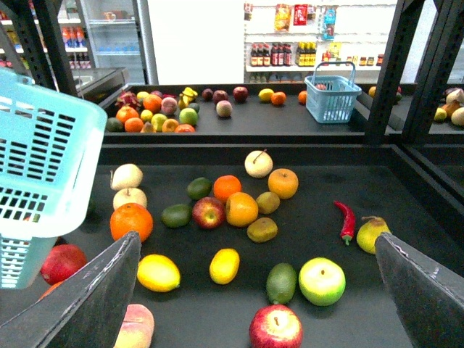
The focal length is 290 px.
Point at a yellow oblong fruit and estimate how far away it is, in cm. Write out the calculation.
Position in the image: (225, 265)
Edges: (216, 283), (233, 248)
Size in the image = sqrt((233 - 216)^2 + (283 - 248)^2) = 39 px
True size: about 8.0 cm
Depth = focal length * true size / size in the image = 290 * 8.0 / 39 = 59.5 cm
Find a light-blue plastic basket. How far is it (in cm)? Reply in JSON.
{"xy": [43, 159], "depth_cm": 53.6}
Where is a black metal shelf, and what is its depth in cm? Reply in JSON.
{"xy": [319, 181], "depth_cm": 89.7}
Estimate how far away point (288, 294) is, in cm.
52.2
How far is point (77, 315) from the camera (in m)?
0.066
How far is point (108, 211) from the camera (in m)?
0.785
